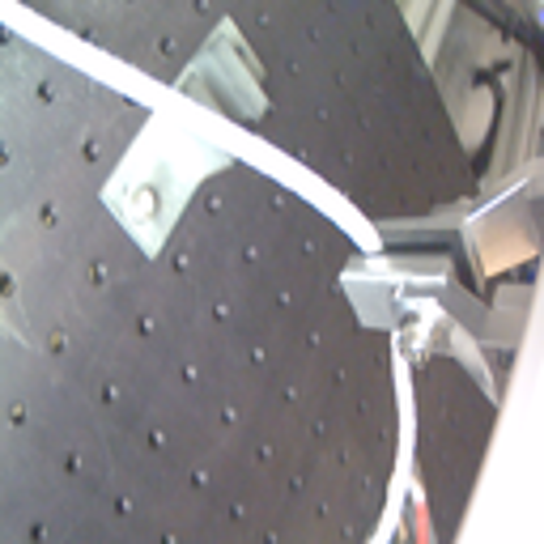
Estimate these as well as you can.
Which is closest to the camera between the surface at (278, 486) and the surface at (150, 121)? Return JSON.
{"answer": "surface at (150, 121)"}
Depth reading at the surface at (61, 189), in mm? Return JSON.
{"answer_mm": 156}
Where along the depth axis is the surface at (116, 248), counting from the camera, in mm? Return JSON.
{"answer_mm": 169}
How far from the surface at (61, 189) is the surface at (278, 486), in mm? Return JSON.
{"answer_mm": 142}
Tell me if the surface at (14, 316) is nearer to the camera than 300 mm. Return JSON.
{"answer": true}
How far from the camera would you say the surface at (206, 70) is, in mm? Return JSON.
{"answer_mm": 179}
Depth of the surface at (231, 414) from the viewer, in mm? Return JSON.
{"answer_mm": 197}
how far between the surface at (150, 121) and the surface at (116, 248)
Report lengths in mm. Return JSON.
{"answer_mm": 42}
